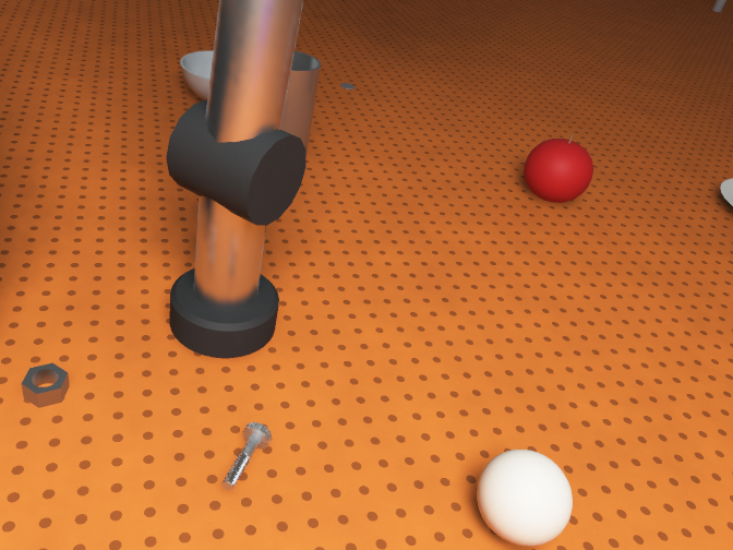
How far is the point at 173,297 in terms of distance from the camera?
0.494m

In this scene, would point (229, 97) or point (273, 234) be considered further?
point (273, 234)

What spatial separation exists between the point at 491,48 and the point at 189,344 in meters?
1.081

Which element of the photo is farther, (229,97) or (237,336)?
(237,336)

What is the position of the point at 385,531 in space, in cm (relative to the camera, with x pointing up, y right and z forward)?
(-15.8, 1.1, 40.8)

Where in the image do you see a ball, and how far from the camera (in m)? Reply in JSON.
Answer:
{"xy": [524, 498], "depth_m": 0.389}

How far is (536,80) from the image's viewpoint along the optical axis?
123.8 cm

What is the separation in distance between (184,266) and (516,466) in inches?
13.09

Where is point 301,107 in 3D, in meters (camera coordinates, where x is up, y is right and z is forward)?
(0.190, -0.074, 0.748)

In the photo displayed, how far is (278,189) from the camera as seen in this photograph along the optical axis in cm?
44.0

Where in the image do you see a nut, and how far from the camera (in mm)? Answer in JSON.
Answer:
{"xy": [44, 378], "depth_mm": 441}

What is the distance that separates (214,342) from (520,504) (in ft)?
0.780

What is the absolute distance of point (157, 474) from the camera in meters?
0.406

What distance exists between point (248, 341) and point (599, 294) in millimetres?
373

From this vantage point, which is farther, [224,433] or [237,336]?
[237,336]

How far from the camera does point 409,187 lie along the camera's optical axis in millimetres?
791

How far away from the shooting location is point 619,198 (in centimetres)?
87.8

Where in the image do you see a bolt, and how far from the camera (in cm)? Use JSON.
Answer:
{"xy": [253, 442], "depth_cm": 42.5}

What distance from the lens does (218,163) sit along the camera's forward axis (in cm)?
41.4

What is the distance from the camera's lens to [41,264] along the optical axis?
545 mm
